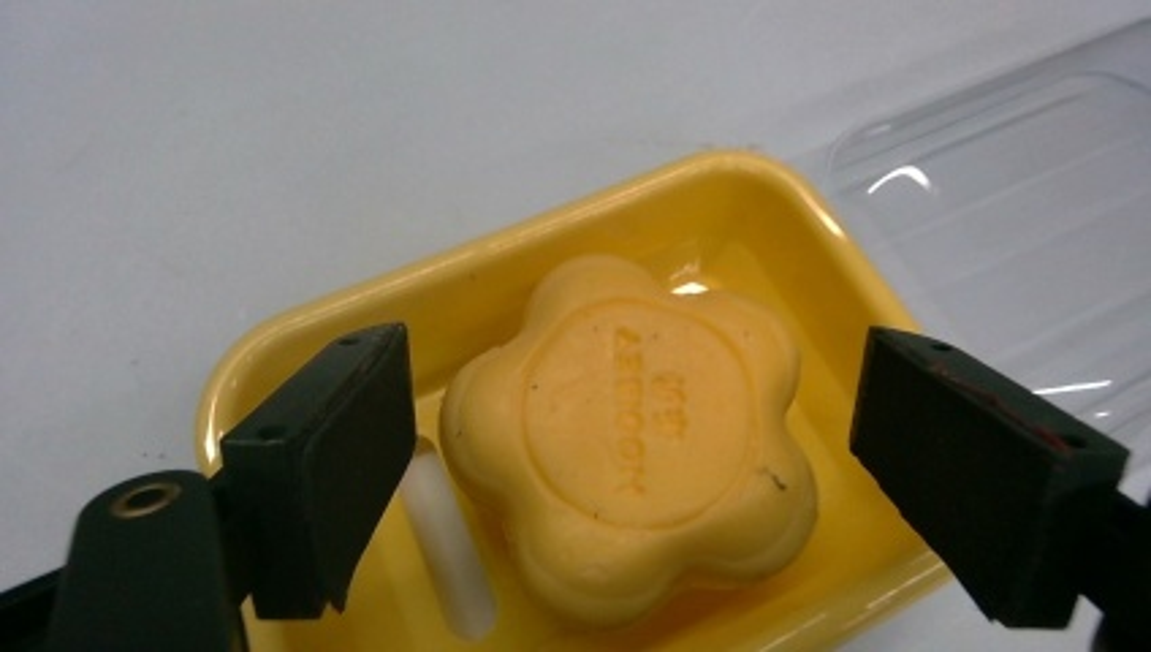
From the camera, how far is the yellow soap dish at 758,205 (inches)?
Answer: 5.1 in.
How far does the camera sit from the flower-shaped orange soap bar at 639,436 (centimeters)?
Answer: 9.2 cm.
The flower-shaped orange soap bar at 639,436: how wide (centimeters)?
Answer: 5.8 cm.
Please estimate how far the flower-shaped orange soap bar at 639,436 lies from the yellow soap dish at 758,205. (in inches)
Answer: 2.5 in.
